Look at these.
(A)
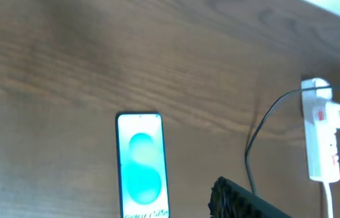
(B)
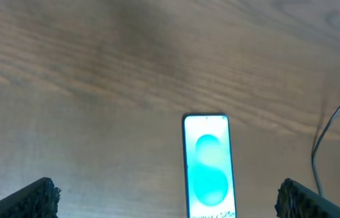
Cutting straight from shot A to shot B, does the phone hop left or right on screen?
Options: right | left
right
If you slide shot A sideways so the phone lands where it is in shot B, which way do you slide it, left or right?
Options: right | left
right
